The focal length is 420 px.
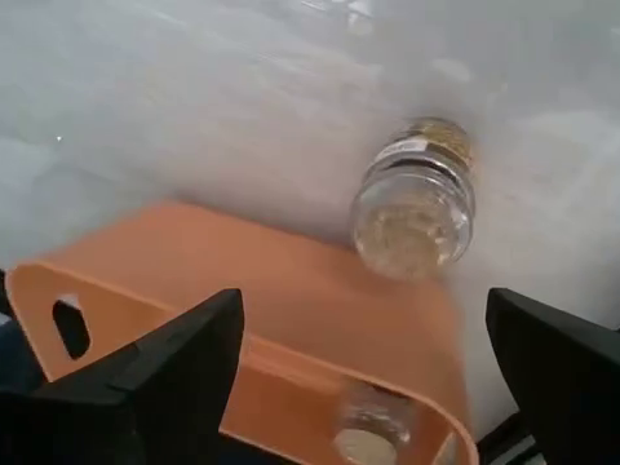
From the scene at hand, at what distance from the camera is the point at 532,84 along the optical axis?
5.68 inches

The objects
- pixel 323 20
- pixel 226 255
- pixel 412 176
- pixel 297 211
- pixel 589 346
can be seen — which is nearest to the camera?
pixel 589 346

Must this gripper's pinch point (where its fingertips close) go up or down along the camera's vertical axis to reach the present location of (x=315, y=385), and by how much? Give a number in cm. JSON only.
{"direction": "down", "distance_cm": 8.3}

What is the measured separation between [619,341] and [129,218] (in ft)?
0.659

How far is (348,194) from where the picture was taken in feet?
0.644

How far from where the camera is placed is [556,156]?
15.5 centimetres

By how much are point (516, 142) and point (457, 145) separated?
0.094ft

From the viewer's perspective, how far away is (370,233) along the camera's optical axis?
0.130 metres

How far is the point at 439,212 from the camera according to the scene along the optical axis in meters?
0.122

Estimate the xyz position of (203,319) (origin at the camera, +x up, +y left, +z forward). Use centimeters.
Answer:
(-1.8, 2.1, 8.6)

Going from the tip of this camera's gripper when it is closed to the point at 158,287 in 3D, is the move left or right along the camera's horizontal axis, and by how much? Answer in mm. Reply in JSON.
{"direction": "left", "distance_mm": 74}

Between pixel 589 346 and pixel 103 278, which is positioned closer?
pixel 589 346

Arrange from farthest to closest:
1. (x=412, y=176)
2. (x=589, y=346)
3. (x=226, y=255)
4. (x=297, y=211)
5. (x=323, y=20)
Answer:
(x=297, y=211)
(x=226, y=255)
(x=323, y=20)
(x=412, y=176)
(x=589, y=346)

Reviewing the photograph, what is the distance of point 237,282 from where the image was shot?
0.577ft

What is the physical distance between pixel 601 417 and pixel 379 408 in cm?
13.6

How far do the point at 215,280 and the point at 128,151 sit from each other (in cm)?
10.3

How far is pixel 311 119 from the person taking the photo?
0.598 ft

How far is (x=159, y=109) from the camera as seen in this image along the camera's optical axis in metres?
0.207

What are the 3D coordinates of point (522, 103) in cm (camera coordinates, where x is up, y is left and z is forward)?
(4.7, -7.8, 14.9)

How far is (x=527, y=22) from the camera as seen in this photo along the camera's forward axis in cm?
13.5

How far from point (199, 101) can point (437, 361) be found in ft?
0.503

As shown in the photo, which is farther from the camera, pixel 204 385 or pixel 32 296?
pixel 32 296

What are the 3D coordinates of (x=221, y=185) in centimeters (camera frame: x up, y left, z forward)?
(2.5, 4.6, 22.0)

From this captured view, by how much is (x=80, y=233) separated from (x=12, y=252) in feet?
0.294

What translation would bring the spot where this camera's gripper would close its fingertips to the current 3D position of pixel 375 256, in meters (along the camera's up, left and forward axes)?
(0.011, -0.006, 0.023)

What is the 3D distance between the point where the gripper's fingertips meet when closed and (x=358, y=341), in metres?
0.051

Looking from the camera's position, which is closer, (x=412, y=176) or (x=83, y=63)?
(x=412, y=176)
